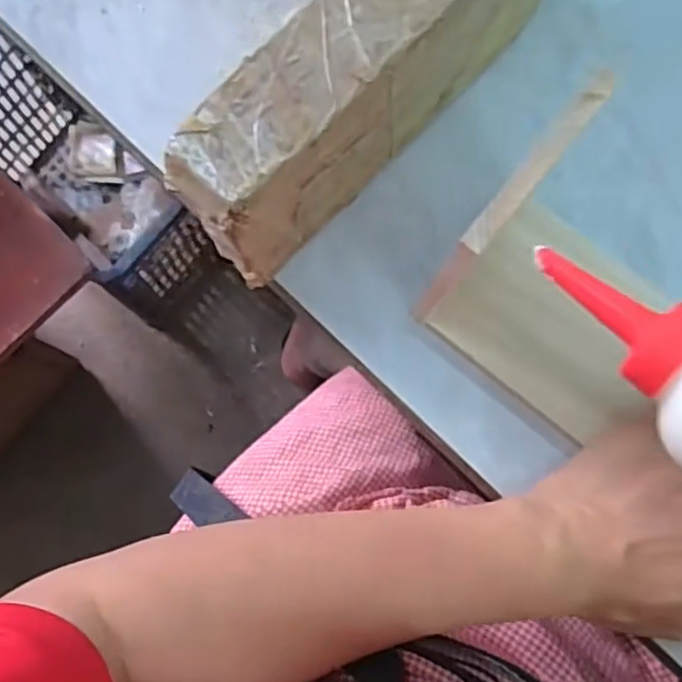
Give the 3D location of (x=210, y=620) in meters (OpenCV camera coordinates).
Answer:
(-0.050, 0.108, 0.249)

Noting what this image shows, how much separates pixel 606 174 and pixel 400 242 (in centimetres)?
12.0

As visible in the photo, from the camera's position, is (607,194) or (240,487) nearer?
(607,194)

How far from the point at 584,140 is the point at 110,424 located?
83.9 cm

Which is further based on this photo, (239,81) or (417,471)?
(417,471)

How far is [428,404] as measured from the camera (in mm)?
362

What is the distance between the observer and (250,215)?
28.2cm

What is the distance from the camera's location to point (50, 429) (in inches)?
38.81

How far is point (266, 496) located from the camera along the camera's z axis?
0.422 m

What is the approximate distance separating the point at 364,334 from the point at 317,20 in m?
0.147

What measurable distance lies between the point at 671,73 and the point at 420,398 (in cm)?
22.9

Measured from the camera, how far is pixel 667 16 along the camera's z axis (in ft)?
1.339

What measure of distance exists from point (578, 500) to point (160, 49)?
32.9 cm

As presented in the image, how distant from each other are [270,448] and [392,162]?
0.661 feet

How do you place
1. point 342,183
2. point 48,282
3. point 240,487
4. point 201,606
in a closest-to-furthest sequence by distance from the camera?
point 201,606
point 342,183
point 240,487
point 48,282

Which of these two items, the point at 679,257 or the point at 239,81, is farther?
the point at 679,257

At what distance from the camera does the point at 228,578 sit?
0.848 feet

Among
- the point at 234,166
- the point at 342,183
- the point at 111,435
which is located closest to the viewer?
the point at 234,166

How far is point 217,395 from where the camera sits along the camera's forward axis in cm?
104.2

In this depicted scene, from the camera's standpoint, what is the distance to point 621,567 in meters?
0.303

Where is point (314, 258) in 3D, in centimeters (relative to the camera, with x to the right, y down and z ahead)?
(-1.5, -4.2, 37.1)

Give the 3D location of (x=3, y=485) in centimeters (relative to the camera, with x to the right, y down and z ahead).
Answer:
(-48.2, 20.7, 92.8)

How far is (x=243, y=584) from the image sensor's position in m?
0.260
